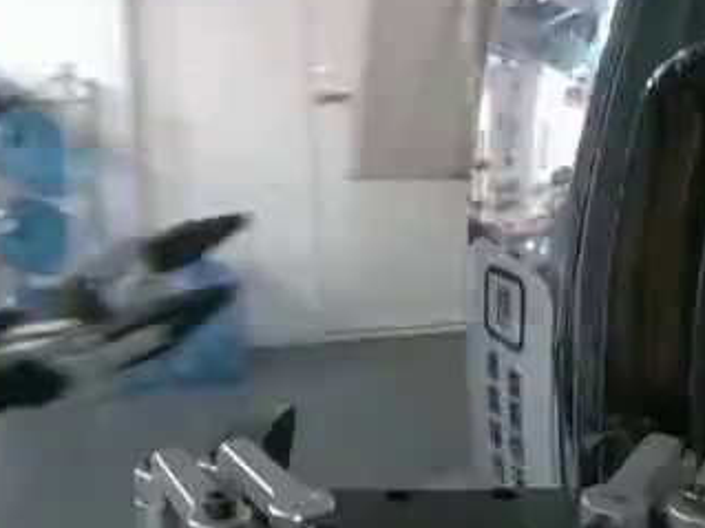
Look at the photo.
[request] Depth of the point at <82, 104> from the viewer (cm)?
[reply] Estimated at 310.0 cm.
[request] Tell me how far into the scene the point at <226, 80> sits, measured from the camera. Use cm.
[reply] I'd say 312.1 cm.
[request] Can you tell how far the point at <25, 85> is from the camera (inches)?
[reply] About 121.6 in.
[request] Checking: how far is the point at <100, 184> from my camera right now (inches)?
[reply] About 123.0 in.
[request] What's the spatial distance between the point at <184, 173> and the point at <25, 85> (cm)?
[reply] 73.2 cm or so.
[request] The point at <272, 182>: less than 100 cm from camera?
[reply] No
